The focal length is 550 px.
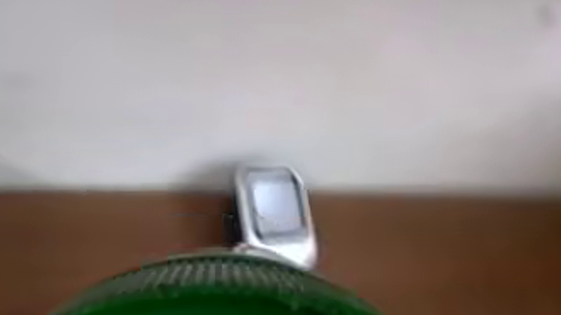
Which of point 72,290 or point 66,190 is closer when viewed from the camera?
point 72,290

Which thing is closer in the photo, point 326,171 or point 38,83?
point 38,83

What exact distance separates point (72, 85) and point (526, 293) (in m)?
0.721

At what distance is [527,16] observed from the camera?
61.0 cm

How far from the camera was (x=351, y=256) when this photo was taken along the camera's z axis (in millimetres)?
777

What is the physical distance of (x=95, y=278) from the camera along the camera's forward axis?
609mm

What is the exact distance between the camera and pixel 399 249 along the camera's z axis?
82.1 centimetres

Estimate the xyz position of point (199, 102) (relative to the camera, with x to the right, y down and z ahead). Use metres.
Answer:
(-0.088, -0.058, 0.589)

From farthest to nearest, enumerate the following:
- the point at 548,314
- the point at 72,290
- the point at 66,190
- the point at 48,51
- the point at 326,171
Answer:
the point at 548,314 > the point at 326,171 > the point at 66,190 > the point at 72,290 > the point at 48,51

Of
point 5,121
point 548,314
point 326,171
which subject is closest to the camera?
point 5,121

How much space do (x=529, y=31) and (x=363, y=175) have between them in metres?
0.265

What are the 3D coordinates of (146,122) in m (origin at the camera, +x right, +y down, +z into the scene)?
(-0.147, -0.038, 0.594)

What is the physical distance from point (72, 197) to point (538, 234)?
2.487 feet

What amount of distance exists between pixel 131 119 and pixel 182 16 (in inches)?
5.50

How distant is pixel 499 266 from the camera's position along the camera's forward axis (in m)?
0.878

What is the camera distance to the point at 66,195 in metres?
0.664

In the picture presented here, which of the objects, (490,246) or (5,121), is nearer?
(5,121)

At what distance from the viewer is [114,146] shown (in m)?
0.610

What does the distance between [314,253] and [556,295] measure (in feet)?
1.471

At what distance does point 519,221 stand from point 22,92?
2.669 feet

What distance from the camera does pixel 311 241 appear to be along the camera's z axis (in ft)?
2.225

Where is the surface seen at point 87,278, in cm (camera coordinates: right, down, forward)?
(-22.2, 13.9, 60.5)

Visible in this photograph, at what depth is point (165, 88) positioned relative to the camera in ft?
1.840
